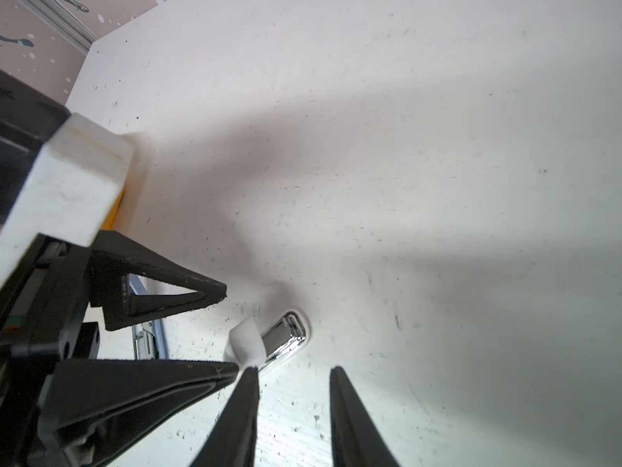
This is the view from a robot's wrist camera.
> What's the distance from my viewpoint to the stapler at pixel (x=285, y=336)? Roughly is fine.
Approximately 19 cm.
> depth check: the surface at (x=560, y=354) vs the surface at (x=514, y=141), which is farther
The surface at (x=514, y=141).
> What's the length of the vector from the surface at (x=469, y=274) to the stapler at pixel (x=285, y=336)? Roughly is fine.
Approximately 13 cm.
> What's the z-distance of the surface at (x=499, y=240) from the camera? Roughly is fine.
Approximately 17 cm.
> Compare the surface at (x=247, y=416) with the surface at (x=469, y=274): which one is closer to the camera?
The surface at (x=247, y=416).
